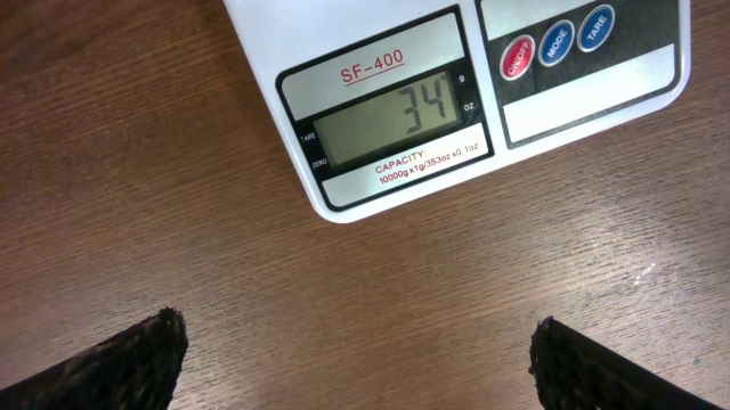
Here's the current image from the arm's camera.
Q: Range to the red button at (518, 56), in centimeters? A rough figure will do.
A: Looks like 13 centimeters.
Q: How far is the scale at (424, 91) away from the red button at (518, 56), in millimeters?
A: Somewhere around 36 millimeters.
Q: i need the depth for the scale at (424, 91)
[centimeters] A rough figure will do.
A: Close to 14 centimeters.
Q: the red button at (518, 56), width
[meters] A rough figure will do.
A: Around 0.01 meters across.
